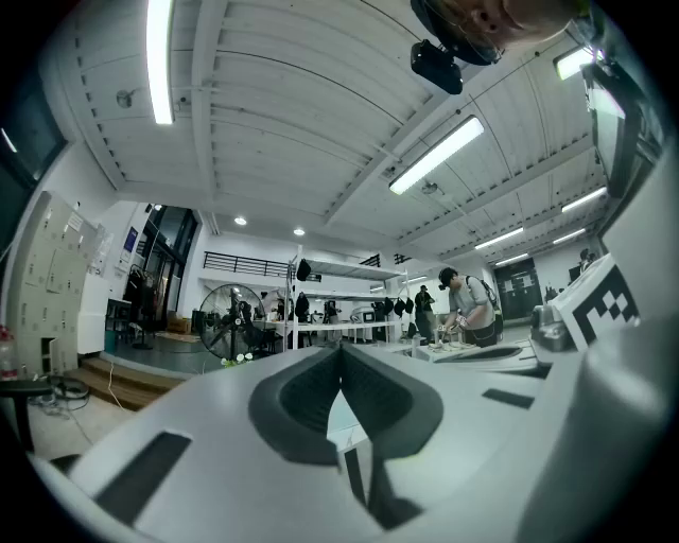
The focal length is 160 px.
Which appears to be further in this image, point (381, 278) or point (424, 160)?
point (381, 278)

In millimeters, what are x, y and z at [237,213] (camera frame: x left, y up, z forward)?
(1600, 854, 2212)

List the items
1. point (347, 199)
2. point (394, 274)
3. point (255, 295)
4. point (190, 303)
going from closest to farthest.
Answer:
point (255, 295)
point (347, 199)
point (394, 274)
point (190, 303)

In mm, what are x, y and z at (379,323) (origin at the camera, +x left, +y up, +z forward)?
(-591, -823, 2231)

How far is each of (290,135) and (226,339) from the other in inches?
88.72

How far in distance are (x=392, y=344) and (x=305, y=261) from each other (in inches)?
82.70

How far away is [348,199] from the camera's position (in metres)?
2.189

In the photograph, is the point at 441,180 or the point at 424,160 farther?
the point at 441,180

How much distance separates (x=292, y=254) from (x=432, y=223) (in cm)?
676.4

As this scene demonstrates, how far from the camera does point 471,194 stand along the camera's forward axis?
7.012ft

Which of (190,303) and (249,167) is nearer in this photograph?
(249,167)

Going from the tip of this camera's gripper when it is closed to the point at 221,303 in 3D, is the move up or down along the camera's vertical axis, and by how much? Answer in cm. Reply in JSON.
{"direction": "down", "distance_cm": 30.6}

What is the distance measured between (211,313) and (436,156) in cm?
266.9

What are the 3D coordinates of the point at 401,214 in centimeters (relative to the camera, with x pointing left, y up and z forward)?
(-117.5, 99.6, 281.0)

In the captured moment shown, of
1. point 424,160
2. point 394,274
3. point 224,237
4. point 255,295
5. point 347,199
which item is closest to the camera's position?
point 424,160

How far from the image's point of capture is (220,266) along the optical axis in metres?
6.510

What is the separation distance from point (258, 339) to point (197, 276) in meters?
6.651

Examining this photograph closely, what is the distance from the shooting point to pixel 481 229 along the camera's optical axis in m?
3.129

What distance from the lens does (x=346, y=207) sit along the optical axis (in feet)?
7.681

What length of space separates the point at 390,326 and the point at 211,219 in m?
7.688

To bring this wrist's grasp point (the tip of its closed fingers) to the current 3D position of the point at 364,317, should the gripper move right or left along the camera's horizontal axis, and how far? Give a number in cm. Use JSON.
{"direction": "right", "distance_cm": 37.2}

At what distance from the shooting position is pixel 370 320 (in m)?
2.360

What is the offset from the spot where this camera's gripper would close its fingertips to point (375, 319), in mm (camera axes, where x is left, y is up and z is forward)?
(-561, -765, 2308)

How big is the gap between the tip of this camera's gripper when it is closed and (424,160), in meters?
1.874

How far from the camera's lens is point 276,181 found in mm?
2035

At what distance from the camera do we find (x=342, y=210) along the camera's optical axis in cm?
241.2

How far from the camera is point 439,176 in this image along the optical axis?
189.0cm
